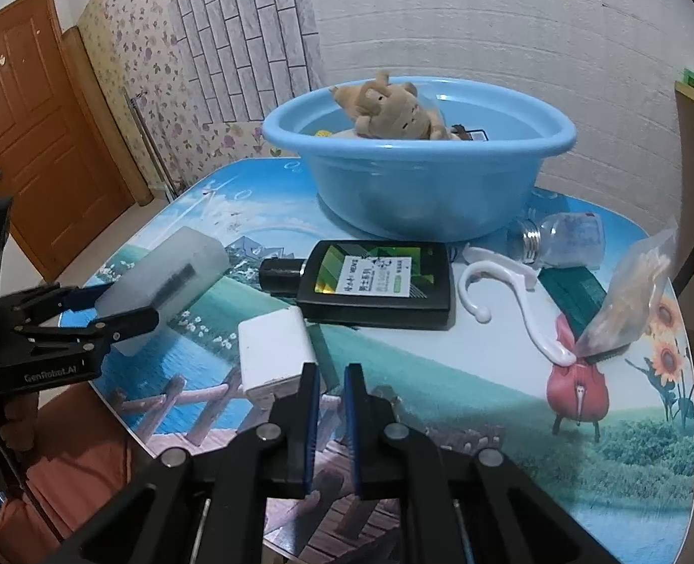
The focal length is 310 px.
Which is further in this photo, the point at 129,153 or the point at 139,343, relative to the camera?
the point at 129,153

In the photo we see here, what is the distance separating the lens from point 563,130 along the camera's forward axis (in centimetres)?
15.2

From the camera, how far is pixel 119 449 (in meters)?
0.136

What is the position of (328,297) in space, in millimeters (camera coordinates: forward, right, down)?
(172, -10, 8)

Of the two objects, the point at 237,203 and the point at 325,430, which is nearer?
the point at 325,430

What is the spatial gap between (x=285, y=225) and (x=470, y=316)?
177 mm

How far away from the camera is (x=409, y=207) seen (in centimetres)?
18.5

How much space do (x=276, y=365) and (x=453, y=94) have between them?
1.083ft

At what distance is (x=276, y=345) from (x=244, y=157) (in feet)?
3.822

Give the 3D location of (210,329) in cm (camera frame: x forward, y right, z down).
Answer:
(19.4, -9.3, 3.2)

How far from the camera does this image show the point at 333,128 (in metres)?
0.294

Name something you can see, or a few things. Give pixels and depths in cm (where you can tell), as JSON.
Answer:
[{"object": "bench", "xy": [486, 405], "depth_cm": 13.6}, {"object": "brown door", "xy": [29, 153]}, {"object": "clear small bottle", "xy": [562, 241]}, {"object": "white hook", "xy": [530, 312], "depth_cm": 16.4}, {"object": "tan plush toy", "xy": [391, 108], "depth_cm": 18.1}, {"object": "flat black bottle", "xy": [376, 279], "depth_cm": 17.6}]

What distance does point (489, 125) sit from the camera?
10.63 inches

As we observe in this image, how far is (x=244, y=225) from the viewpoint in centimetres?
28.4

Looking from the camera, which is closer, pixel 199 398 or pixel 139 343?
pixel 199 398

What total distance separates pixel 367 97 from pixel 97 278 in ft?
1.108

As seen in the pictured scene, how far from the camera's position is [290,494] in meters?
0.064

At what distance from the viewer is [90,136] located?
1325 mm
